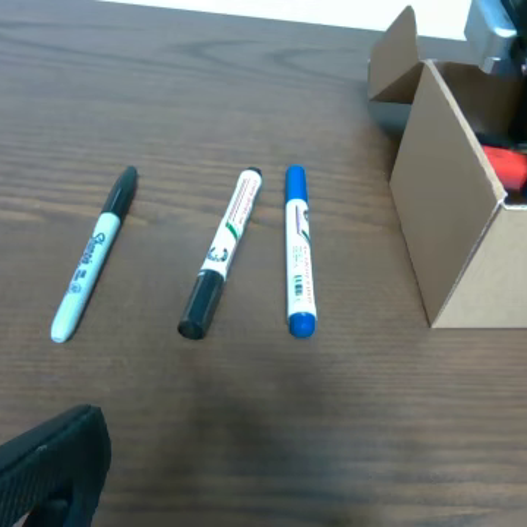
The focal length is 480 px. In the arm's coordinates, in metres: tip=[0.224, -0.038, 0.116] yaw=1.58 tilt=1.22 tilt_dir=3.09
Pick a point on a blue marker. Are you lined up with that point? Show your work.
Blue marker: pixel (302, 309)
Where the gripper would land, going straight down: below the image
Offset right in the image ≈ 0.007 m
Offset up in the image ≈ 0.119 m
Image right, in the arm's axes = (cos(yaw), sin(yaw)) = (cos(1.58), sin(1.58)) = (-0.009, 1.000)
Image up, in the arm's axes = (-sin(yaw), cos(yaw)) = (-1.000, -0.009)
Move = offset right × image right + offset up × image up = 0.007 × (-0.009, 1.000) + 0.119 × (-1.000, -0.009) = (-0.119, 0.006) m
New position = tip + move = (0.224, -0.038) + (-0.119, 0.006) = (0.105, -0.032) m
Length of the move = √((-0.119)² + 0.006²) = 0.119 m
Lined up (within 0.02 m)? 0.119 ≥ 0.02, so no
